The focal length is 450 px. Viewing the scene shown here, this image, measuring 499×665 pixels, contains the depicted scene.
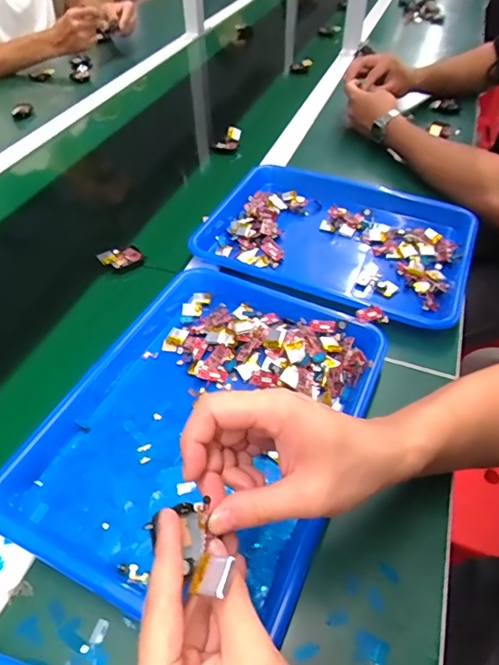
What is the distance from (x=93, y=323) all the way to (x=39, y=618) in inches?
13.88

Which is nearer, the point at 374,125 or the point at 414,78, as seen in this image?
the point at 374,125

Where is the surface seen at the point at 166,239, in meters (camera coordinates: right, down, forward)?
(-0.286, -0.322, 1.572)

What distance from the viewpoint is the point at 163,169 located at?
1.466 m

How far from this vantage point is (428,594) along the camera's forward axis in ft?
1.094

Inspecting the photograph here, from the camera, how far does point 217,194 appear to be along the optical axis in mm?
1535

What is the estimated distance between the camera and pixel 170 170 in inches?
58.06

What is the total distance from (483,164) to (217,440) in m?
0.538

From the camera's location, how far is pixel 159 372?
46.6cm

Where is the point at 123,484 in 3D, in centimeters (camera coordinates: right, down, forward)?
(-10.6, 12.8, 38.2)

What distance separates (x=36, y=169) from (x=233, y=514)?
1283mm

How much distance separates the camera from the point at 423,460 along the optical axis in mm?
286

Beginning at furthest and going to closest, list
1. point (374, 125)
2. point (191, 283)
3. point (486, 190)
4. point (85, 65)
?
point (85, 65) > point (374, 125) > point (486, 190) > point (191, 283)

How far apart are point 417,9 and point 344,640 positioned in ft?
4.948

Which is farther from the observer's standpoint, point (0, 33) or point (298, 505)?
point (0, 33)

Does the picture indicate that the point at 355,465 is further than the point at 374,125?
No

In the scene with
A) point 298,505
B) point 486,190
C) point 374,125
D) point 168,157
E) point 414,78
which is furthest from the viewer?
point 168,157

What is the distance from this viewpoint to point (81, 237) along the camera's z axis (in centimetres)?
152.6

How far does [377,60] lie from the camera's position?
0.805 metres

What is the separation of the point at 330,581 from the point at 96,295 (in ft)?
1.398

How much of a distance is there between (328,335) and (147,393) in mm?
197

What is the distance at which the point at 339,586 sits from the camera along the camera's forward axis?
1.109 ft

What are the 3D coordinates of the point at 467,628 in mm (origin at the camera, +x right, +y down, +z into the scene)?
(190, 258, 395)
